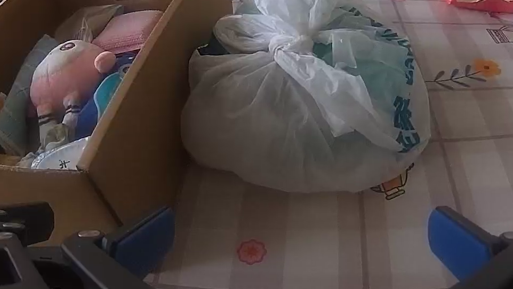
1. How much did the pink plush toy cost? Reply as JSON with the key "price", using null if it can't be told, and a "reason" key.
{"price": null, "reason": "The photo doesn't show what the toy cost."}
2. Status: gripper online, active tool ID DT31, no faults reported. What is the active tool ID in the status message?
DT31
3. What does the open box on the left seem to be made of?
Cardboard
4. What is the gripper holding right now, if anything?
Nothing
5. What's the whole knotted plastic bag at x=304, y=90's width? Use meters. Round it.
0.21
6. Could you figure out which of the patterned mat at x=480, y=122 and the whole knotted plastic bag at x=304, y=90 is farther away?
patterned mat
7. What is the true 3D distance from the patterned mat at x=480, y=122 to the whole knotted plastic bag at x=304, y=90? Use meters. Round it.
0.21
